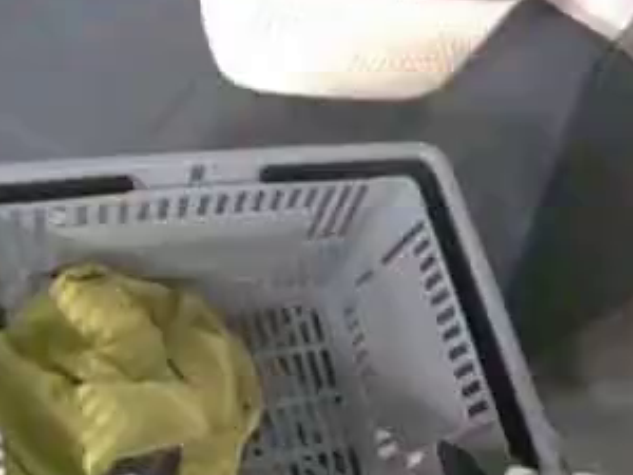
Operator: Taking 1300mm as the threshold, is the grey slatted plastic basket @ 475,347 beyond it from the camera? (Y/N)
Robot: N.
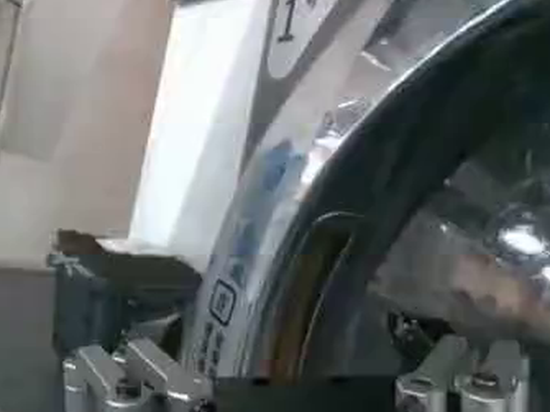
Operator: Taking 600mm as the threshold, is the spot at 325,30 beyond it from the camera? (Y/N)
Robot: N.
